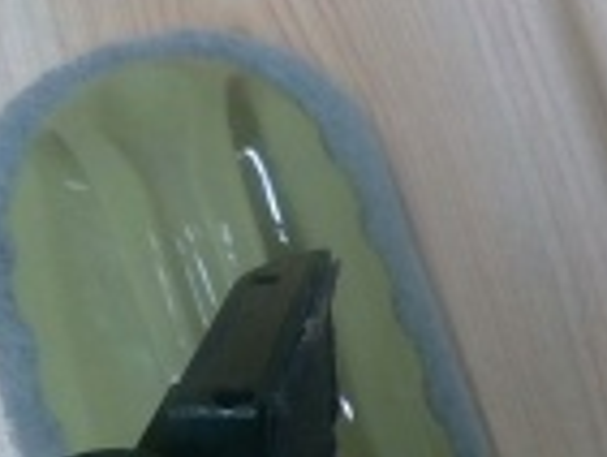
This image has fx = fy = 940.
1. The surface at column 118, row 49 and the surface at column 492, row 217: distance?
8.4cm.
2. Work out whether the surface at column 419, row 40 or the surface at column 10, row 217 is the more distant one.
The surface at column 419, row 40.
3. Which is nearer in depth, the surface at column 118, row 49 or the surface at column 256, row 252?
The surface at column 256, row 252.
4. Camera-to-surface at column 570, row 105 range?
20.8cm.
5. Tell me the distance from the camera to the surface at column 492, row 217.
20.1cm.
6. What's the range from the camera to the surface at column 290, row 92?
18.1cm.
